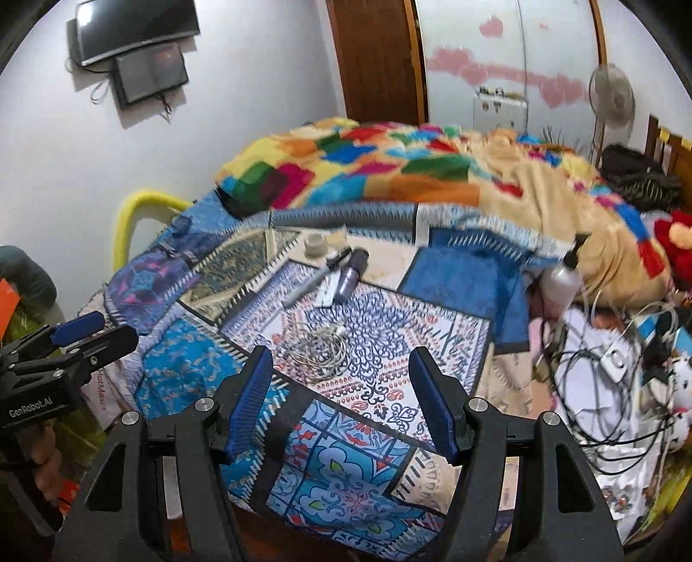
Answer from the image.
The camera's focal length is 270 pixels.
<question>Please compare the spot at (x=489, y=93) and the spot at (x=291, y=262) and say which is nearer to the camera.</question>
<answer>spot at (x=291, y=262)</answer>
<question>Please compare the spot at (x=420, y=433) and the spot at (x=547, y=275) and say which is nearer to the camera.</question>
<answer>spot at (x=420, y=433)</answer>
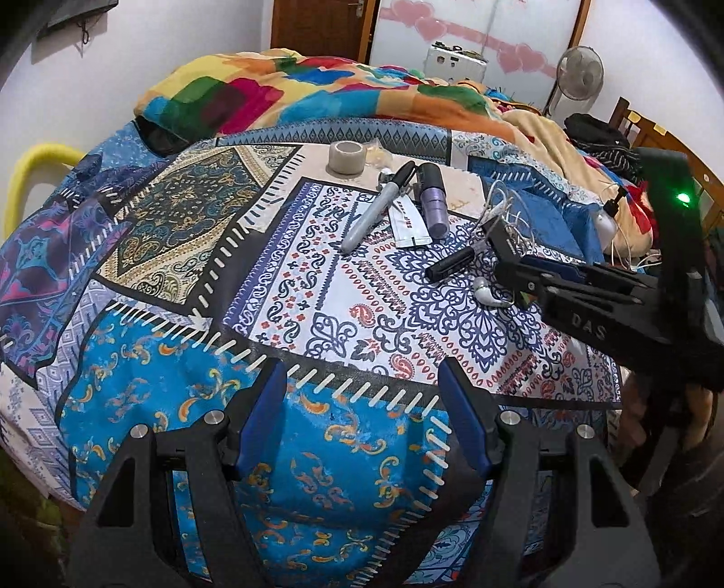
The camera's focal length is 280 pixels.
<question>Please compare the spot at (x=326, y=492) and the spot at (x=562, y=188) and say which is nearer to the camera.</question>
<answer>spot at (x=326, y=492)</answer>
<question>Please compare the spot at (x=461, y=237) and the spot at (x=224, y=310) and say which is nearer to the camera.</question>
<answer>spot at (x=224, y=310)</answer>
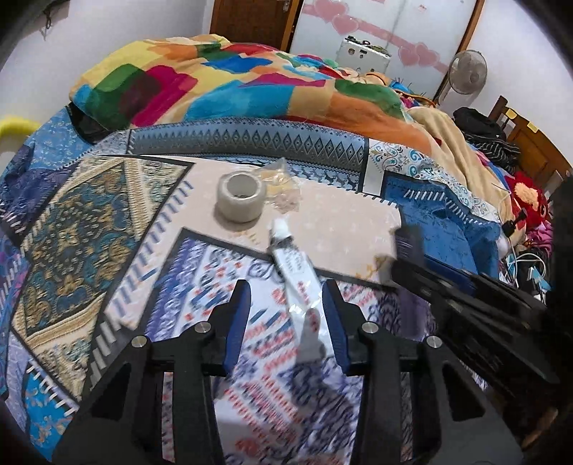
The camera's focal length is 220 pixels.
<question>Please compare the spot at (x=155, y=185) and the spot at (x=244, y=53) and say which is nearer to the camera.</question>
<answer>spot at (x=155, y=185)</answer>
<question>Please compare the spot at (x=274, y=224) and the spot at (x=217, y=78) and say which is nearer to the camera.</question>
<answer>spot at (x=274, y=224)</answer>
